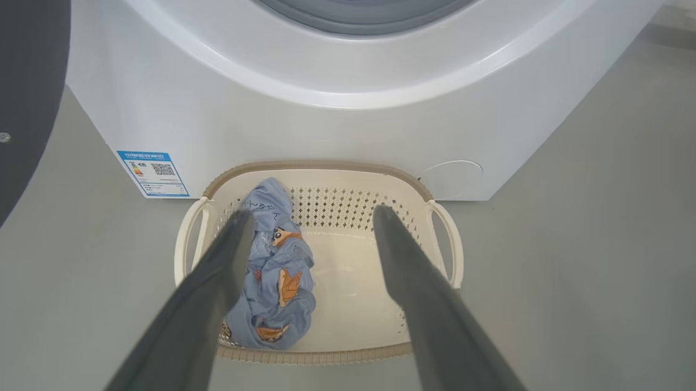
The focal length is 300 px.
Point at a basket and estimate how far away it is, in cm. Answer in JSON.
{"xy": [359, 333], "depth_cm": 35.0}
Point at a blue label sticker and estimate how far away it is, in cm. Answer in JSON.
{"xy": [150, 164], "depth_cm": 35.9}
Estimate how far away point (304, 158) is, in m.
0.362
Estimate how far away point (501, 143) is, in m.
0.345
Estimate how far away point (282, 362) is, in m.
0.253
